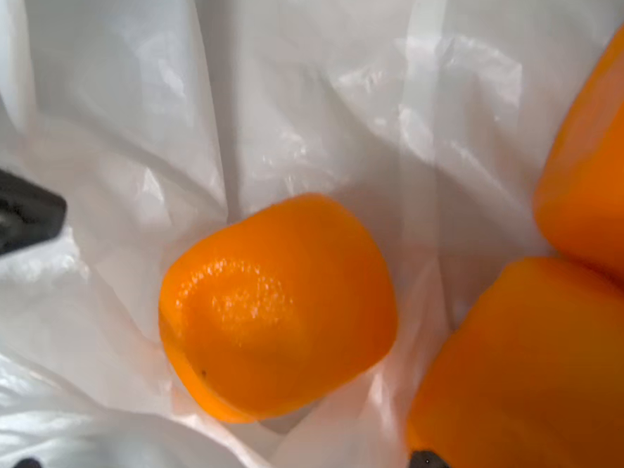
- The oranges near (276,307) or pixel (259,125), which one's closer?
- The oranges near (276,307)
- Along the viewing direction, how far away is pixel (501,133)?
- 0.170 m
- How far is pixel (241,141) from me, looking through this camera?
- 0.189 m
- Tell me which of pixel (461,260) and pixel (186,274) sits nearer to the lens.
- Pixel (186,274)
- Camera-to-pixel (219,156) range?
- 0.191 m
- How far apart are pixel (186,274) and pixel (219,156) in real space, point to point?
- 0.066 m
- how far pixel (501,133) from pixel (421,291)
- 0.055 m
